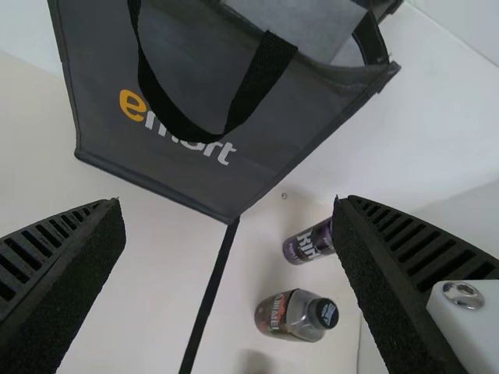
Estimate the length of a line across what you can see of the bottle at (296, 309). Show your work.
Actual span ≈ 6.8 cm
Endpoints: (294, 339), (299, 289)
Span in pixels = √((299 − 294)² + (339 − 289)²) = 50 px
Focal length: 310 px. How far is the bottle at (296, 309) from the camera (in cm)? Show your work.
Distance from the camera = focal length × actual span / span in pixels = 310 × 6.8 / 50 = 42.2 cm
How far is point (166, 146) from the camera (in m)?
0.408
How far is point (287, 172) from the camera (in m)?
0.390
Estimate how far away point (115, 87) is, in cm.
34.2
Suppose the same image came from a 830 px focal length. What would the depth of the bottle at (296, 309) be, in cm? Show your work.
Distance from the camera = focal length × actual span / span in pixels = 830 × 6.8 / 50 = 112.9 cm
